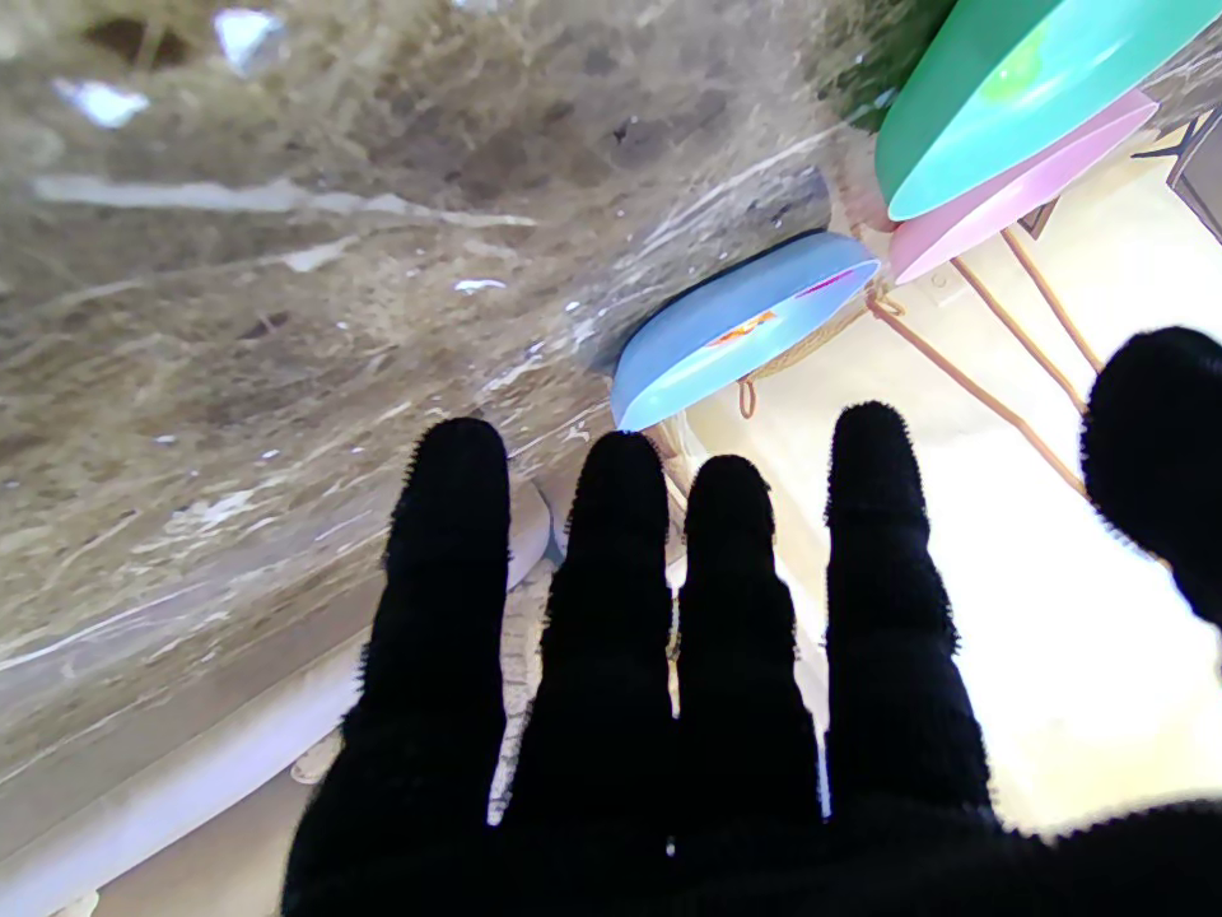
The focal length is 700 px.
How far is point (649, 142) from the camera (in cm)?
15.2
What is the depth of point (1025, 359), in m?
0.711
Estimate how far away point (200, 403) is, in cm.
15.0
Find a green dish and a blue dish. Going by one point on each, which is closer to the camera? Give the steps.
Green dish: at (975, 78), depth ≈ 16.4 cm
Blue dish: at (760, 307), depth ≈ 26.8 cm
Comparison: 16.4 < 26.8
Closer: green dish
